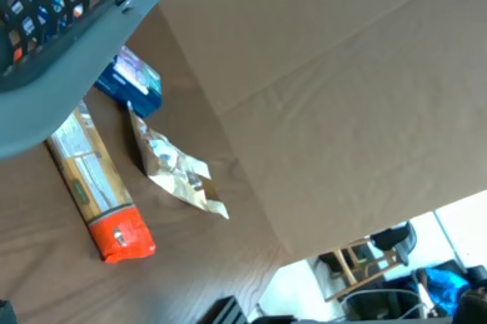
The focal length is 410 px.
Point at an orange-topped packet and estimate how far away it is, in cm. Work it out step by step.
Position in the image: (110, 213)
Opposite edges: (74, 199), (119, 177)
Size in the image = √((119 − 74)² + (199 − 177)²) = 50 px
Actual size ≈ 6.5 cm
Distance = focal length × actual size / size in the image = 410 × 6.5 / 50 = 53.3 cm
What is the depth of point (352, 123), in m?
0.880
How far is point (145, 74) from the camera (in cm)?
67.0
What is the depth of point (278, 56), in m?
0.916
